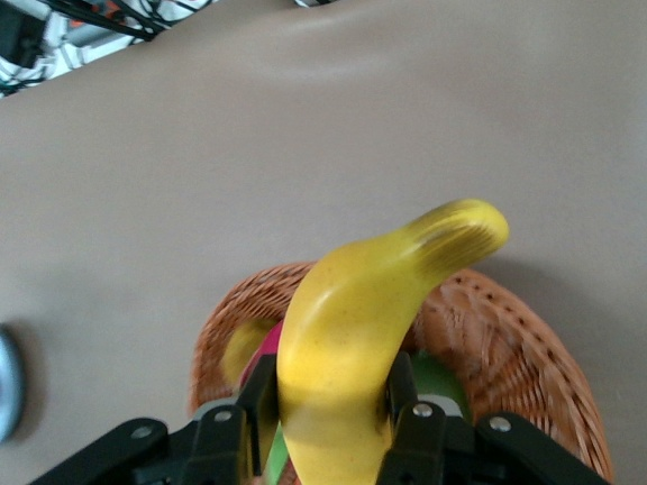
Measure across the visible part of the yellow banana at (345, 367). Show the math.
True size ≈ 9.5 cm
Edge pixels: (293, 463), (430, 212)
Apparent size = √((430 - 293)² + (463 - 212)²) = 286 px
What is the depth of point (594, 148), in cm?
31.1
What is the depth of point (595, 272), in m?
0.309
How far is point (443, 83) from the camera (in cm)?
36.5
